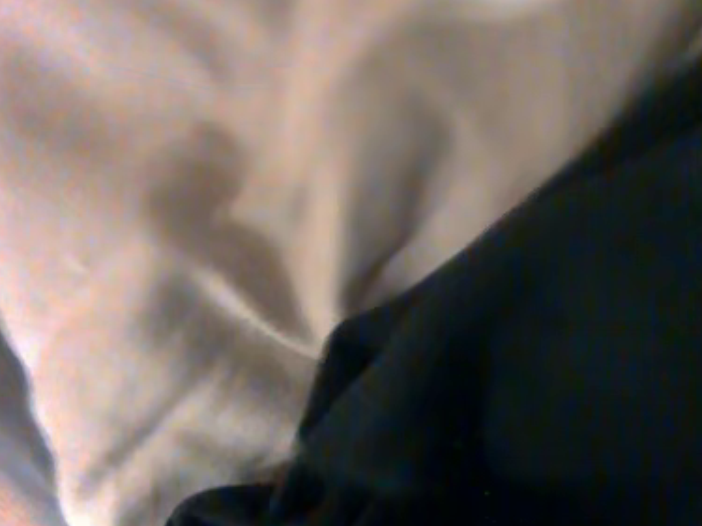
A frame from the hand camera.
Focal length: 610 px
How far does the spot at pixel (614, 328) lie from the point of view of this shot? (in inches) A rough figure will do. 4
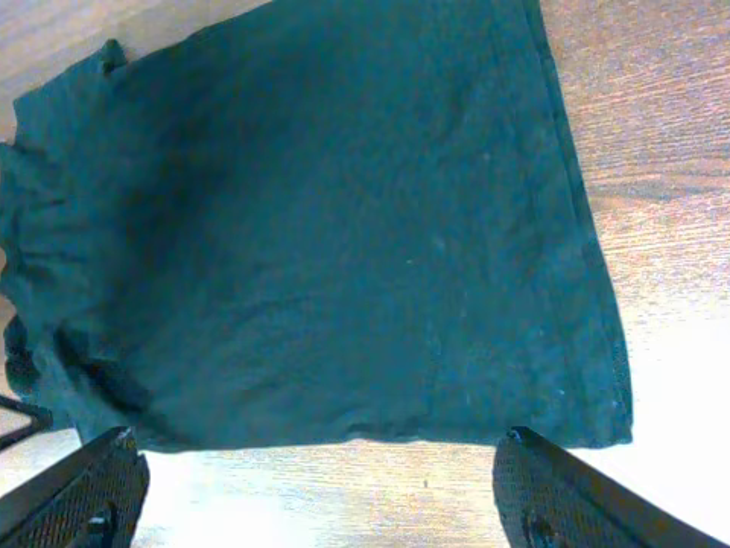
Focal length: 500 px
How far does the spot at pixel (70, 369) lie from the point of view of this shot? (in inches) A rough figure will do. 18
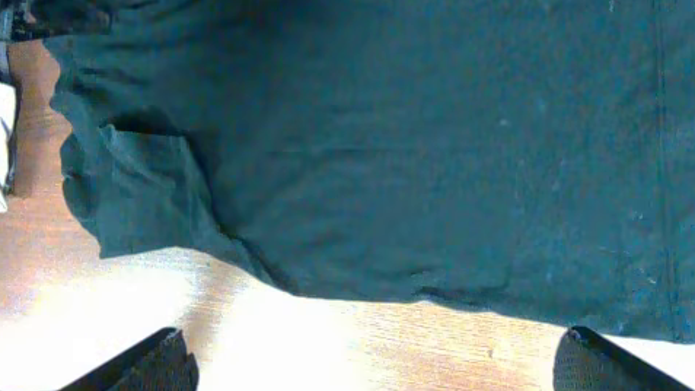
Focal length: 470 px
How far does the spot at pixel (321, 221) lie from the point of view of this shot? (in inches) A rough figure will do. 15
